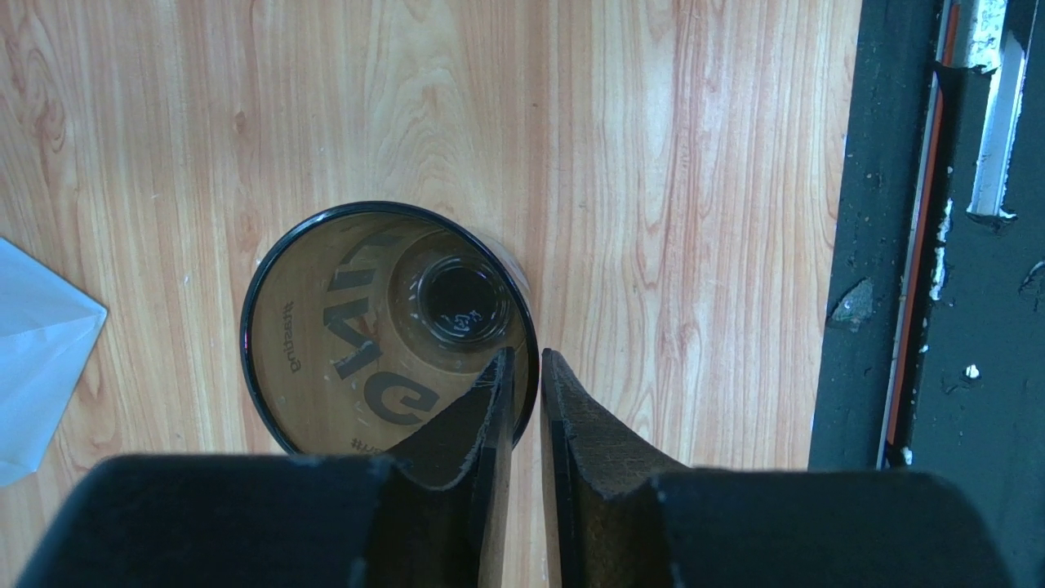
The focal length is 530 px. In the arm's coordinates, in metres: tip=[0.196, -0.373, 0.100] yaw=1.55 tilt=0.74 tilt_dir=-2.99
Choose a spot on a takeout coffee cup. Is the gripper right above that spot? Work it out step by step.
Takeout coffee cup: pixel (356, 331)
Spot straight below the gripper: (560, 312)
Error right in the image ≈ -0.066 m
Error up in the image ≈ 0.001 m
Image right, in the arm's axes = (cos(yaw), sin(yaw)) = (cos(1.55), sin(1.55)) = (0.021, 1.000)
Image up, in the arm's axes = (-sin(yaw), cos(yaw)) = (-1.000, 0.021)
Move = error right × image right + error up × image up = -0.066 × (0.021, 1.000) + 0.001 × (-1.000, 0.021) = (-0.002, -0.066) m
New position = tip + move = (0.196, -0.373) + (-0.002, -0.066) = (0.194, -0.439) m
Length of the move = √((-0.002)² + (-0.066)²) = 0.066 m
Lined up (within 0.02 m)? 0.066 ≥ 0.02, so no
